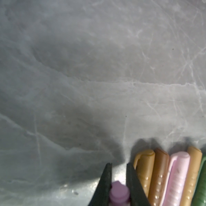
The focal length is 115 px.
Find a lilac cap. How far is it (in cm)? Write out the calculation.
Location: (120, 194)
Edge pixels: (109, 193), (129, 193)
Apparent span = 129 - 109 = 20 px
Real span ~ 1.1 cm
Depth = focal length * real span / apparent span = 115 * 1.1 / 20 = 6.3 cm
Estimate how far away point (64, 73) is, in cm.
8.8
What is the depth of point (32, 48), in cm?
8.2
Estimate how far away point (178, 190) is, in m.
0.106
